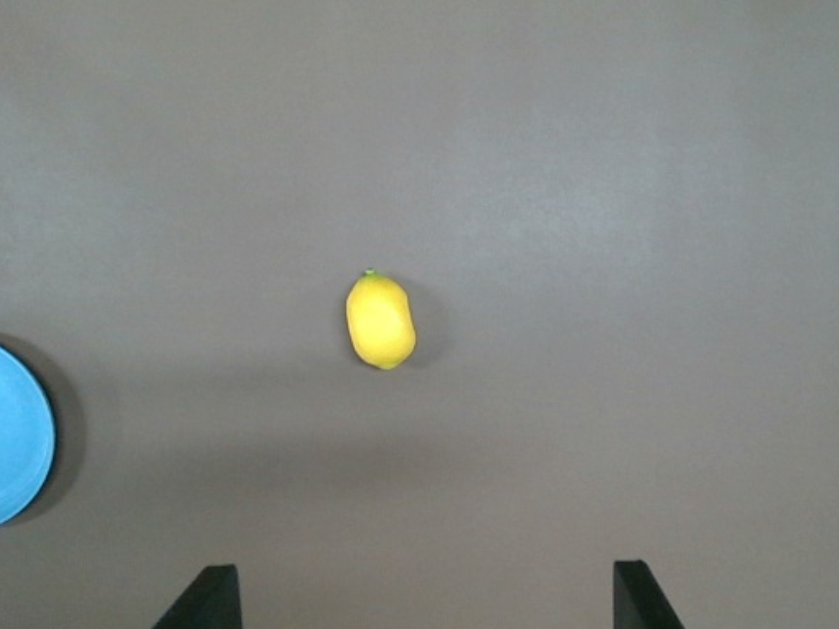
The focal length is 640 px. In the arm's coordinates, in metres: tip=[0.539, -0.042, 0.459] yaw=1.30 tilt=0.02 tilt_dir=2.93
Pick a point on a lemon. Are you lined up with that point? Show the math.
Lemon: at (376, 303)
Going straight down, the gripper lands at: (455, 356)
Error right in the picture ~ -0.068 m
Error up in the picture ~ 0.055 m
Picture right, in the arm's axes = (cos(yaw), sin(yaw)) = (cos(1.30), sin(1.30)) = (0.267, 0.964)
Picture up, in the arm's axes = (-sin(yaw), cos(yaw)) = (-0.964, 0.267)
Move = error right * picture right + error up * picture up = -0.068 * (0.267, 0.964) + 0.055 * (-0.964, 0.267) = (-0.071, -0.051) m
Target = tip + move = (0.539, -0.042) + (-0.071, -0.051) = (0.468, -0.093) m
Length of the move = sqrt((-0.071)**2 + (-0.051)**2) = 0.087 m
Lined up (within 0.02 m)? 0.087 >= 0.02, so no
